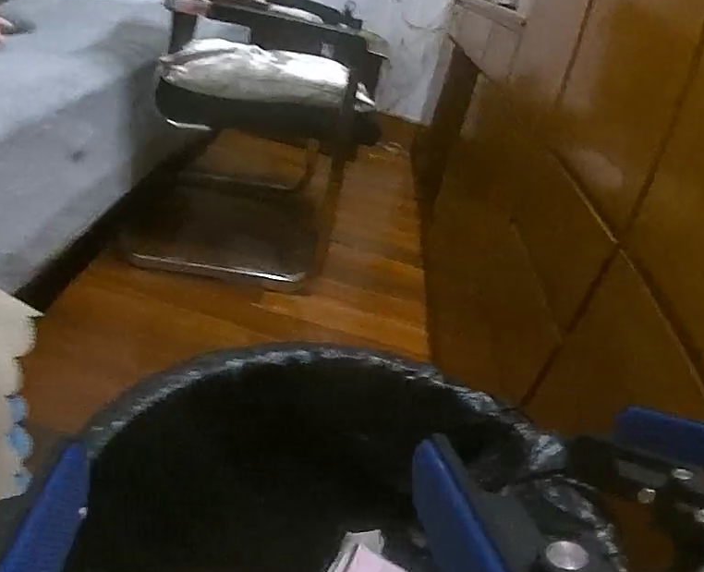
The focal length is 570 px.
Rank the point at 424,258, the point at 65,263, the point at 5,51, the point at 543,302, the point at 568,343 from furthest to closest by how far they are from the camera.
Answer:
1. the point at 424,258
2. the point at 65,263
3. the point at 5,51
4. the point at 543,302
5. the point at 568,343

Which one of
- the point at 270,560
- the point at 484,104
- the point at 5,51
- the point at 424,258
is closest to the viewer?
the point at 270,560

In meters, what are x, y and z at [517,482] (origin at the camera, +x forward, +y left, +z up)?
(0.344, -0.112, -0.126)

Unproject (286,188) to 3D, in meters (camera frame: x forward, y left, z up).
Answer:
(1.739, 0.199, 0.305)

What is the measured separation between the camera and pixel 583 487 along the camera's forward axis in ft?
1.074

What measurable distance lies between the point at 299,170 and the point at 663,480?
6.091 ft

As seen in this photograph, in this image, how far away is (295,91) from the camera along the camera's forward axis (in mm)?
1106

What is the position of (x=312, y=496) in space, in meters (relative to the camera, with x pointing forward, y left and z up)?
(0.391, 0.025, -0.153)

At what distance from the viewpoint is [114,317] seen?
43.15 inches

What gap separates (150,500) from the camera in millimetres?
294

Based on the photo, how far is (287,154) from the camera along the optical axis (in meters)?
2.056

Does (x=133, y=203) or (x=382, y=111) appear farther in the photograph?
(x=382, y=111)

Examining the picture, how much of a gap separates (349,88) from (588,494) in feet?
3.080

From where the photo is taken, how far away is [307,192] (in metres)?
1.800

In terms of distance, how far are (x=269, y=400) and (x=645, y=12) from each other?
0.664 meters

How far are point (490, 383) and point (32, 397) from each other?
78.1 centimetres

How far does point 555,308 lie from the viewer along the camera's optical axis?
2.418 feet

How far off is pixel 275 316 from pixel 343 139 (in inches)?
16.48

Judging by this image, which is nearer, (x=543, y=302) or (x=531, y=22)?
(x=543, y=302)

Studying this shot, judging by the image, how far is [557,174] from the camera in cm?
83.6

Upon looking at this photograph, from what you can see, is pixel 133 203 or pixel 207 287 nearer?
pixel 207 287

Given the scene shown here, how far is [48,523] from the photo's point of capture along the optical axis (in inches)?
3.19

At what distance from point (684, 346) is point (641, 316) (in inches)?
3.24
